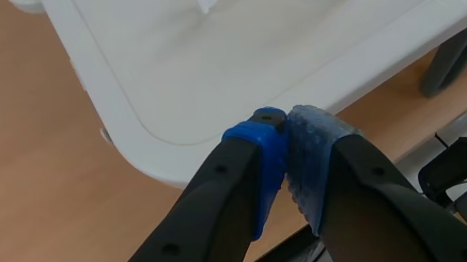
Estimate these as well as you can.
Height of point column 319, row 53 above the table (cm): 22.4
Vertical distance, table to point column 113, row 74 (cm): 23.2
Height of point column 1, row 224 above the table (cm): 0.0
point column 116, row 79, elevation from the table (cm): 23.2
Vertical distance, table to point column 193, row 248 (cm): 39.3
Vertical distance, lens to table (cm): 46.4
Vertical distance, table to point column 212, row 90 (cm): 22.6
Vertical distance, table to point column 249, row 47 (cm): 22.4
